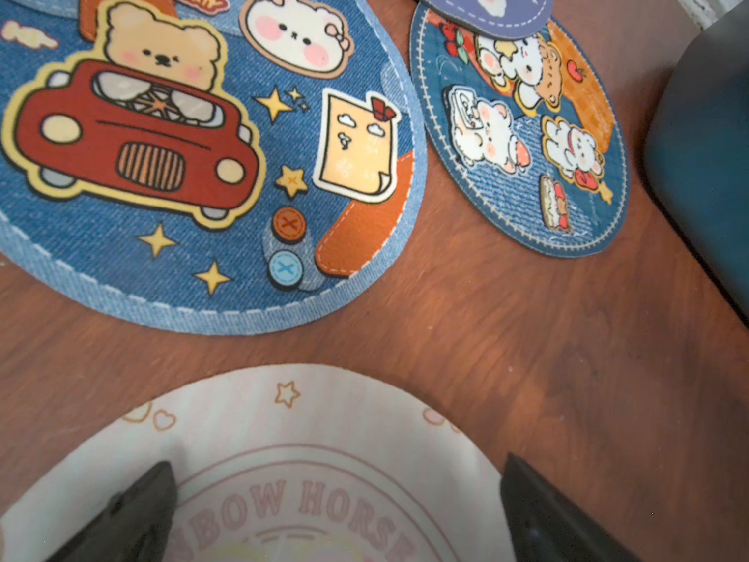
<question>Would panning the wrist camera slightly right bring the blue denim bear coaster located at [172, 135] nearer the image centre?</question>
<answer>no</answer>
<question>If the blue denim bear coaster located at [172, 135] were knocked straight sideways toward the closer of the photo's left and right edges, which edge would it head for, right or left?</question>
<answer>left</answer>
